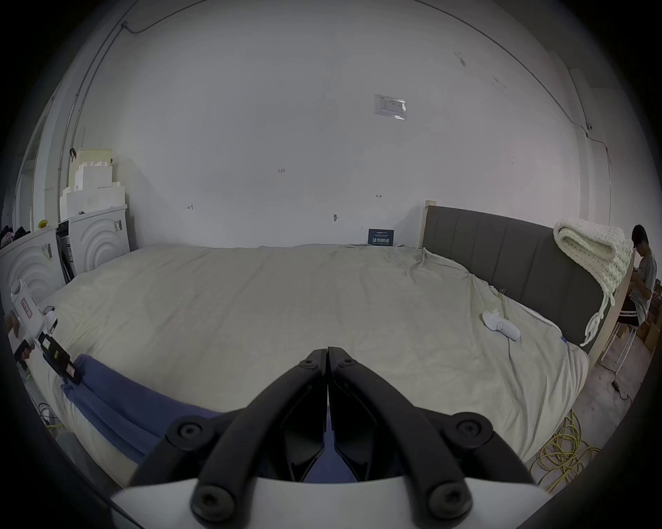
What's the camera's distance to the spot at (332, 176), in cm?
approx. 110.3 centimeters
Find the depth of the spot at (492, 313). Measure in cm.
approx. 41.2 centimeters
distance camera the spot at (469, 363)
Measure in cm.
approx. 31.2 centimeters
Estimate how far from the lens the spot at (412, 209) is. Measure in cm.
approx. 121.2 centimeters
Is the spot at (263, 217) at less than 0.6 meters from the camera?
no
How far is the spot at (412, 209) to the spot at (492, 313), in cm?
approx. 95.3 centimeters
